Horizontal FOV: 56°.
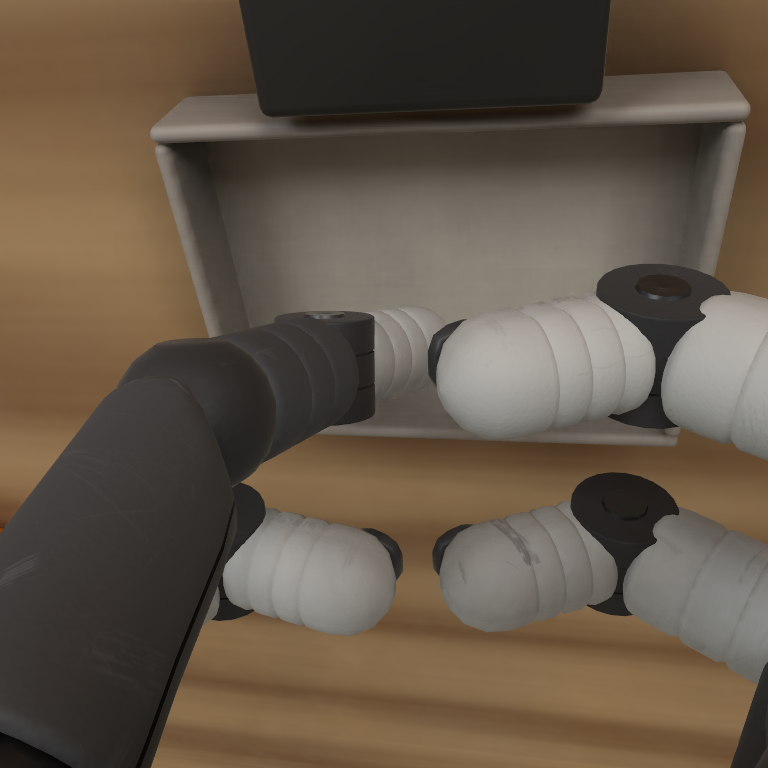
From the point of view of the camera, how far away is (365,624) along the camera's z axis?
10.7 cm

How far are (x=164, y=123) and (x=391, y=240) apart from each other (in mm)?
47

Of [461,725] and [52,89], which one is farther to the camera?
[461,725]

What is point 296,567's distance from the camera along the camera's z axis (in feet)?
0.349

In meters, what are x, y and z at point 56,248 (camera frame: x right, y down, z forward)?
(-0.074, -0.030, 0.162)

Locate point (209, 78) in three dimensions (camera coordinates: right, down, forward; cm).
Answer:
(-3.2, -5.6, 13.3)

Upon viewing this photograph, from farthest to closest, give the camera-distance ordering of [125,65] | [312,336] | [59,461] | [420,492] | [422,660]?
[422,660], [420,492], [125,65], [312,336], [59,461]

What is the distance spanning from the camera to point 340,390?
103 mm

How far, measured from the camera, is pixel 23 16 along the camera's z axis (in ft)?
0.430

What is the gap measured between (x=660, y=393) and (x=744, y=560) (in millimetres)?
30

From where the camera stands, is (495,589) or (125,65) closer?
(495,589)

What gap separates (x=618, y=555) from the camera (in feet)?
0.349

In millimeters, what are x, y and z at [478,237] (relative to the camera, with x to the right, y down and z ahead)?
(19, -29, 142)

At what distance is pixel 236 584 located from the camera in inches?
4.31

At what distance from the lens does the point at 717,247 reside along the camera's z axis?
12.0 cm

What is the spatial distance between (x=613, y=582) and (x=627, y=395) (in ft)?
0.113

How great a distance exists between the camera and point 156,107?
13.8 cm

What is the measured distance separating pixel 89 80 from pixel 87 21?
1.1cm

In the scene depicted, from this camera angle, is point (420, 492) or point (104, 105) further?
point (420, 492)

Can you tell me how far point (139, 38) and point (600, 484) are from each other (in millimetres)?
112

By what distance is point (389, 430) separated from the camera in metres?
0.158

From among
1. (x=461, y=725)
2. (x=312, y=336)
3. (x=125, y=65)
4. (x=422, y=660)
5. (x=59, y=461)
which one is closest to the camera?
(x=59, y=461)

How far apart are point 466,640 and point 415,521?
0.194 feet
